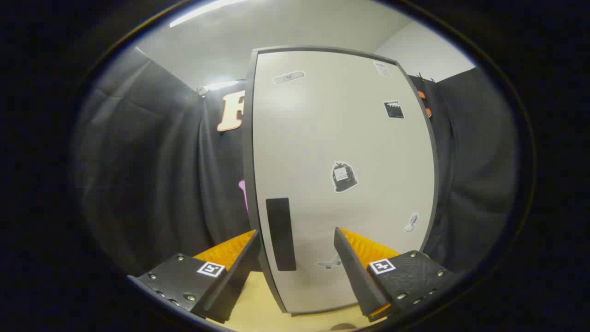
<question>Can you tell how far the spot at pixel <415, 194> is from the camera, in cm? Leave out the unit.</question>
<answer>21.4</answer>
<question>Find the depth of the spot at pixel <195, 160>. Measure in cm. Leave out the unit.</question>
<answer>68.7</answer>
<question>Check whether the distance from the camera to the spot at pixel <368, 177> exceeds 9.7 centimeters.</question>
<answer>Yes.</answer>
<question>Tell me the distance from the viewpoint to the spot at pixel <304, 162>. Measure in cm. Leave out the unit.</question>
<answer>21.0</answer>
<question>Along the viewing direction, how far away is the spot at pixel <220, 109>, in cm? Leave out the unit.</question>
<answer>77.1</answer>
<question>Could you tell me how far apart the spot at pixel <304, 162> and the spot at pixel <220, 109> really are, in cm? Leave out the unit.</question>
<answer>86.7</answer>
